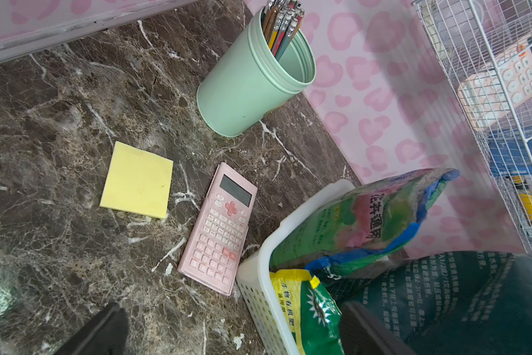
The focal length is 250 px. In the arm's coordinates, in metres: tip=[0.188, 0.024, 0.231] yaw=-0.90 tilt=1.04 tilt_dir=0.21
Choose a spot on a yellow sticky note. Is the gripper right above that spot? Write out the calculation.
Yellow sticky note: pixel (136, 186)
Where the gripper would land: (105, 300)
Error right in the picture ≈ 0.011 m
Error up in the picture ≈ 0.117 m
Picture right, in the arm's axes = (cos(yaw), sin(yaw)) = (cos(-0.90), sin(-0.90)) = (0.622, -0.783)
Picture up, in the arm's axes = (-sin(yaw), cos(yaw)) = (0.783, 0.622)
Move = error right × picture right + error up × picture up = 0.011 × (0.622, -0.783) + 0.117 × (0.783, 0.622) = (0.098, 0.064) m
New position = tip + move = (0.188, 0.024) + (0.098, 0.064) = (0.286, 0.088) m
Length of the move = √(0.098² + 0.064²) = 0.117 m
Lined up (within 0.02 m)? 0.117 ≥ 0.02, so no
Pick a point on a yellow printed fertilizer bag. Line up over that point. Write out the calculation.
Yellow printed fertilizer bag: pixel (311, 311)
Where the gripper would land: (105, 300)
Error right in the picture ≈ 0.174 m
Error up in the picture ≈ -0.011 m
Picture right, in the arm's axes = (cos(yaw), sin(yaw)) = (cos(-0.90), sin(-0.90)) = (0.622, -0.783)
Picture up, in the arm's axes = (-sin(yaw), cos(yaw)) = (0.783, 0.622)
Move = error right × picture right + error up × picture up = 0.174 × (0.622, -0.783) + (-0.011) × (0.783, 0.622) = (0.100, -0.143) m
New position = tip + move = (0.188, 0.024) + (0.100, -0.143) = (0.288, -0.119) m
Length of the move = √(0.100² + (-0.143)²) = 0.174 m
Lined up already (within 0.02 m)? 0.174 ≥ 0.02, so no
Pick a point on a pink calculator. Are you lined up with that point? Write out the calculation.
Pink calculator: pixel (208, 263)
Where the gripper would land: (105, 300)
Error right in the picture ≈ 0.112 m
Error up in the picture ≈ 0.038 m
Picture right, in the arm's axes = (cos(yaw), sin(yaw)) = (cos(-0.90), sin(-0.90)) = (0.622, -0.783)
Picture up, in the arm's axes = (-sin(yaw), cos(yaw)) = (0.783, 0.622)
Move = error right × picture right + error up × picture up = 0.112 × (0.622, -0.783) + 0.038 × (0.783, 0.622) = (0.099, -0.064) m
New position = tip + move = (0.188, 0.024) + (0.099, -0.064) = (0.287, -0.040) m
Length of the move = √(0.099² + (-0.064)²) = 0.118 m
Lined up (within 0.02 m)? 0.118 ≥ 0.02, so no
